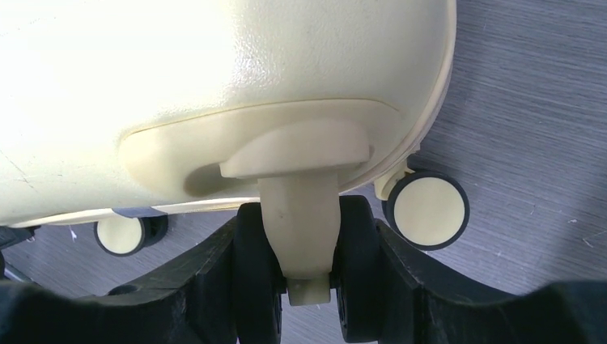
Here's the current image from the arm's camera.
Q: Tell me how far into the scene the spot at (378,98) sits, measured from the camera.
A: 10.5 centimeters
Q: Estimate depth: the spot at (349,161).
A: 10.1 centimeters
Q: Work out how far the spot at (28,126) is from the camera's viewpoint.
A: 11.4 centimeters
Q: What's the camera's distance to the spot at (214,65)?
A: 9.3 centimeters
